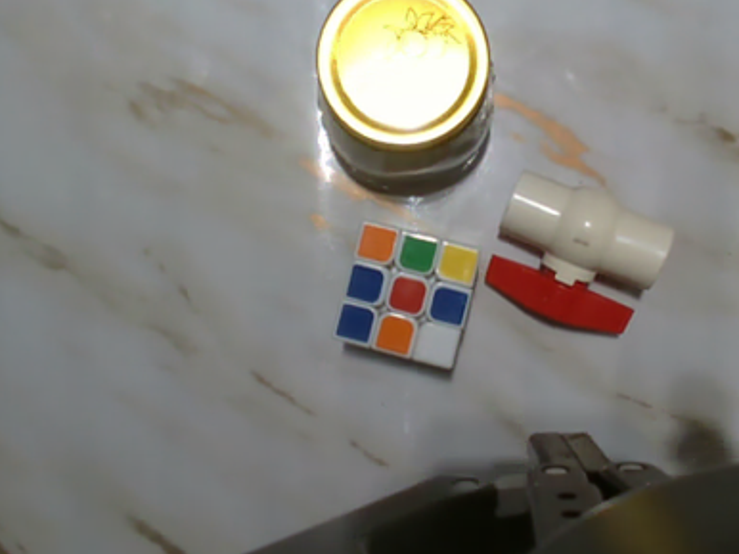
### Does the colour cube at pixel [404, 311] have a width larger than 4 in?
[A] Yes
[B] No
B

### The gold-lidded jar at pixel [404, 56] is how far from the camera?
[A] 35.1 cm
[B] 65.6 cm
A

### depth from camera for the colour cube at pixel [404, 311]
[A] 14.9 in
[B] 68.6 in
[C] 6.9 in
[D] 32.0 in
A

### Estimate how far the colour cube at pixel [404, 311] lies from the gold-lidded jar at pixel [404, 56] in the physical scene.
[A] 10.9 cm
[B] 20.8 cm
A

